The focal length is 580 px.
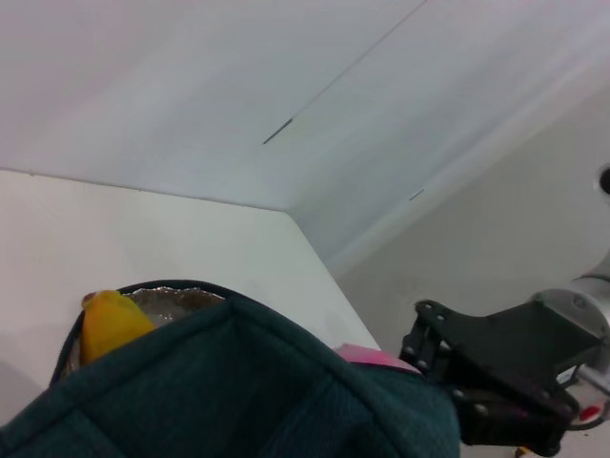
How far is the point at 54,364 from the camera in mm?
360

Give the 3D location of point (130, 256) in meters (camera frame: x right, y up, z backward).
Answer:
(-0.144, -0.021, -0.497)

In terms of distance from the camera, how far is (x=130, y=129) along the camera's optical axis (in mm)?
485

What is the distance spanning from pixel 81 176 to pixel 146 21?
0.552 feet

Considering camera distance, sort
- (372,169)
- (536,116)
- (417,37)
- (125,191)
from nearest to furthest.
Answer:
(125,191), (417,37), (372,169), (536,116)

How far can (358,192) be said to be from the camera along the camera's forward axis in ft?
3.443

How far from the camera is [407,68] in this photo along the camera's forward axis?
0.705 metres

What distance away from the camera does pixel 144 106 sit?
0.471 metres

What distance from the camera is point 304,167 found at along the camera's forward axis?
0.787 m

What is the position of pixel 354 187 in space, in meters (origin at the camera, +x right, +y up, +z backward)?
(0.096, 0.078, -1.010)

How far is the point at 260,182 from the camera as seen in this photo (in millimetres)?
747

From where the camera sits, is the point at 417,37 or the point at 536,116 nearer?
the point at 417,37

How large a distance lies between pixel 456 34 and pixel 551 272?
1059mm

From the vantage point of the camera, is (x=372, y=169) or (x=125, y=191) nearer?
(x=125, y=191)

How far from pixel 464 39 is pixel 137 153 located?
443 millimetres

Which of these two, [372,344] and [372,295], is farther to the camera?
[372,295]

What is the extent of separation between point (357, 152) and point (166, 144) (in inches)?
15.34

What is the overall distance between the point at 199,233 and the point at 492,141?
917mm

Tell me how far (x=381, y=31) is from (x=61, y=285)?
1.283 ft

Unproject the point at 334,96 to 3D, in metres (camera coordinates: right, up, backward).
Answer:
(0.039, 0.152, -0.653)

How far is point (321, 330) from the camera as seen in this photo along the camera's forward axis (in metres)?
0.735

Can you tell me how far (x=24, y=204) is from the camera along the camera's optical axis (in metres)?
0.431

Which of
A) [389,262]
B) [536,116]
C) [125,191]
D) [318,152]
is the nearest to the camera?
[125,191]
